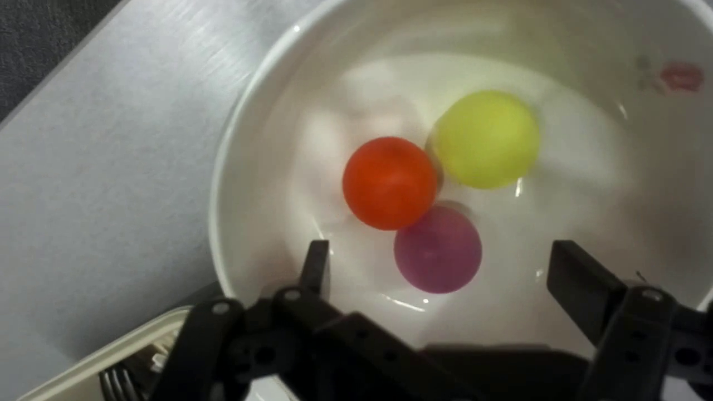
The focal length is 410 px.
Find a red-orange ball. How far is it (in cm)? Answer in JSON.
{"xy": [390, 184], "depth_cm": 16.0}
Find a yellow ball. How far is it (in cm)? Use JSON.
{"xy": [485, 139], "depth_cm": 15.8}
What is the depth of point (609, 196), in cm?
18.1
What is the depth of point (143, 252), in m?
0.226
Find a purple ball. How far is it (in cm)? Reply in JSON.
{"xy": [438, 250], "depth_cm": 18.3}
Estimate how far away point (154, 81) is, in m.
0.186
